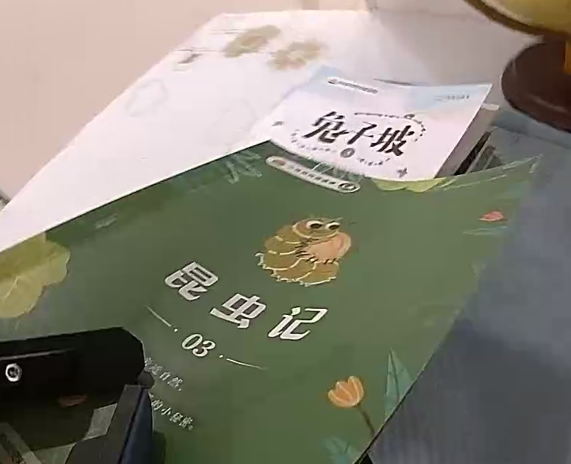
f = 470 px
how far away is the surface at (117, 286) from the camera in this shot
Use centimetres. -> Around 14.8 centimetres
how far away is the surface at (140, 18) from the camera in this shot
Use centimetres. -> Around 144.2 centimetres
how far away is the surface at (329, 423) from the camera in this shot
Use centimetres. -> Around 9.7 centimetres
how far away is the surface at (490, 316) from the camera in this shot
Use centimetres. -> Around 23.1 centimetres
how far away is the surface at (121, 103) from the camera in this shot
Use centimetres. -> Around 64.8 centimetres
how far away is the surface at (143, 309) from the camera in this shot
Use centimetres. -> Around 13.9 centimetres
